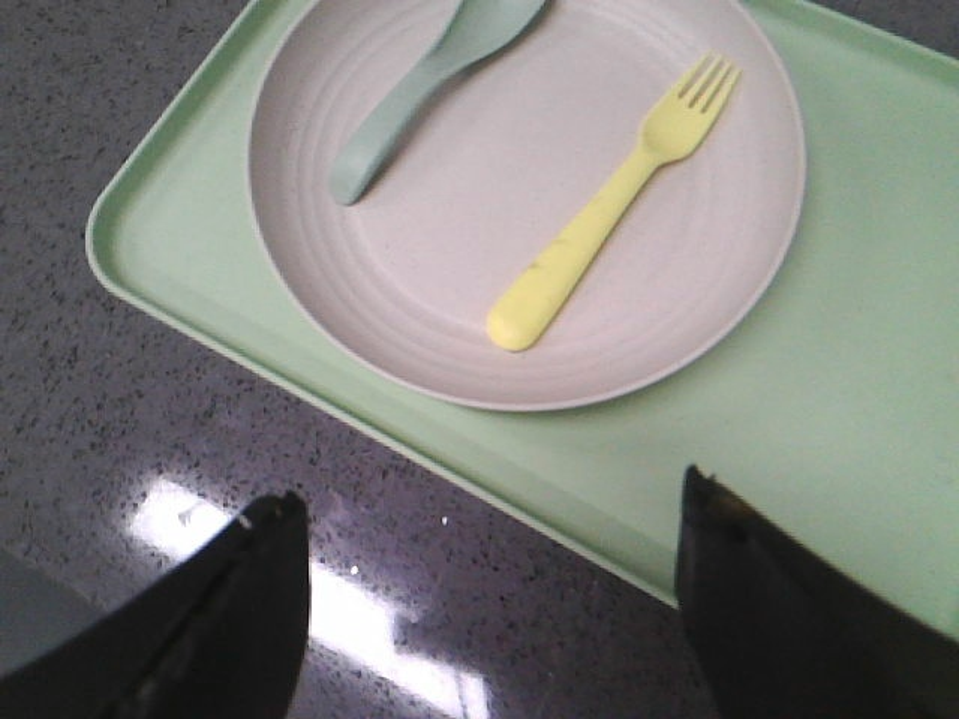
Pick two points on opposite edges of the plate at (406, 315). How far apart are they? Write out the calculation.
True size ≈ 21.4 cm
Edges: (255, 205), (799, 205)
Size in pixels = 799 - 255 = 544 px
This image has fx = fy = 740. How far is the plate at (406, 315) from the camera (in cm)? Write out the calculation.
Distance = focal length · true size / size in pixels = 740 · 21.4 / 544 = 29.1 cm
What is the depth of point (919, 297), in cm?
30.1
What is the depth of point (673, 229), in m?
0.31
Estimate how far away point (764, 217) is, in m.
0.29
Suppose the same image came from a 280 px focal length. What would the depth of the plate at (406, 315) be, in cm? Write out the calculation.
Distance = focal length · true size / size in pixels = 280 · 21.4 / 544 = 11.0 cm
